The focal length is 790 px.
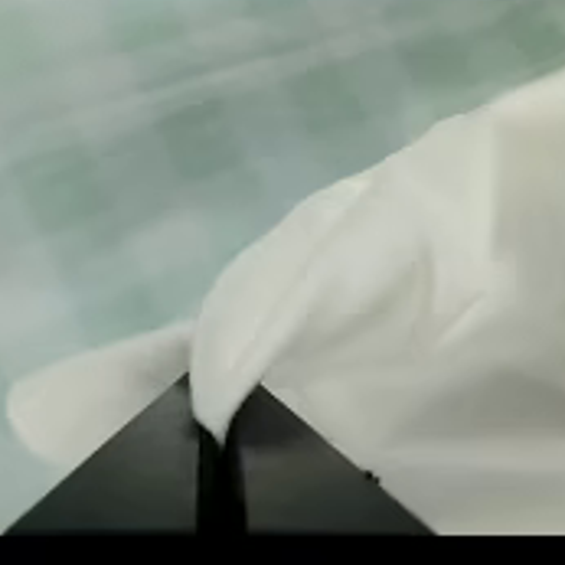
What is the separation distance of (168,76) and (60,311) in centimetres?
13.7

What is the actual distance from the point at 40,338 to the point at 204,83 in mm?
158

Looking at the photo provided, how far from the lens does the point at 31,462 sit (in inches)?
13.18

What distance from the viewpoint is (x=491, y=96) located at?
0.462m

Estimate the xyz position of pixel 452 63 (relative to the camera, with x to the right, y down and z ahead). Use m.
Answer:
(0.099, -0.128, 0.463)

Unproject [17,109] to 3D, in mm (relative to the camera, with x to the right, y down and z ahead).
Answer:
(-129, -85, 374)

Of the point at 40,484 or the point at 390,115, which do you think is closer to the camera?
the point at 40,484

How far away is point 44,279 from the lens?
1.172 feet

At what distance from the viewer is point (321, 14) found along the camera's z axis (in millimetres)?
443

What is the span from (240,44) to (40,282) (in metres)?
0.170

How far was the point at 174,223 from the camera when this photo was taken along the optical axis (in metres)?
0.385

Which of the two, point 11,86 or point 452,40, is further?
point 452,40

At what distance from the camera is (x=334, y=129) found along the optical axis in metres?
0.426

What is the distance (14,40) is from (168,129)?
3.45 inches

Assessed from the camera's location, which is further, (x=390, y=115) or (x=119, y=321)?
(x=390, y=115)

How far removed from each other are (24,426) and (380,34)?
0.290m

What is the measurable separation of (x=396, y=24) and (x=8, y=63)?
0.723 ft

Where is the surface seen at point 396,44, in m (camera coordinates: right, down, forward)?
(0.065, -0.137, 0.454)

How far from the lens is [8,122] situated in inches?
14.62

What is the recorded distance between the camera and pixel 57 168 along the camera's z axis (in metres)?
0.373

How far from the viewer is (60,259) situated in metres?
0.362
